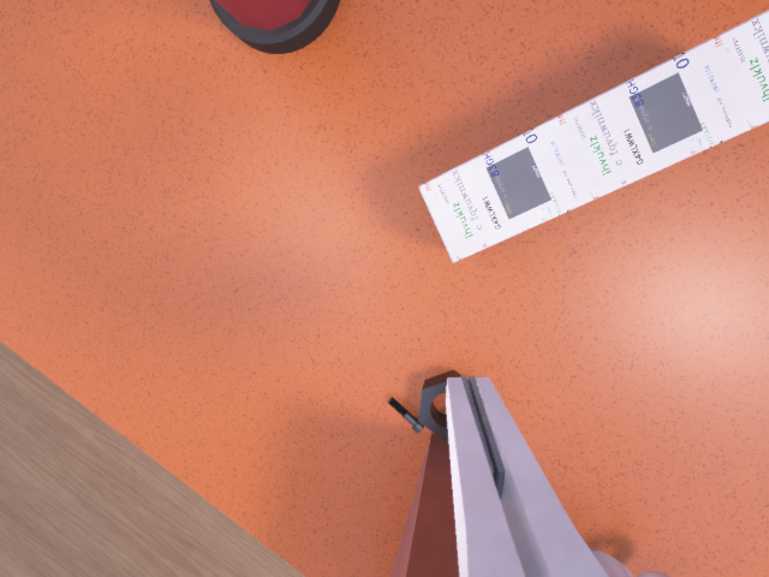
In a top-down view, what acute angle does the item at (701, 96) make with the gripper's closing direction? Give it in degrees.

25

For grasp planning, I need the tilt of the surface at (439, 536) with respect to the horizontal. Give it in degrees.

90

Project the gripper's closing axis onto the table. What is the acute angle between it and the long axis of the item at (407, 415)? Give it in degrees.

41

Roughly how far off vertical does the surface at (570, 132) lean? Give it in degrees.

90

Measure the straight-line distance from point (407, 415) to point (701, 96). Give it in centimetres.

24.1

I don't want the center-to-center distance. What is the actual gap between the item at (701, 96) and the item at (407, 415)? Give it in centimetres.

11.2

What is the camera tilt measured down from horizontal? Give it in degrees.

77

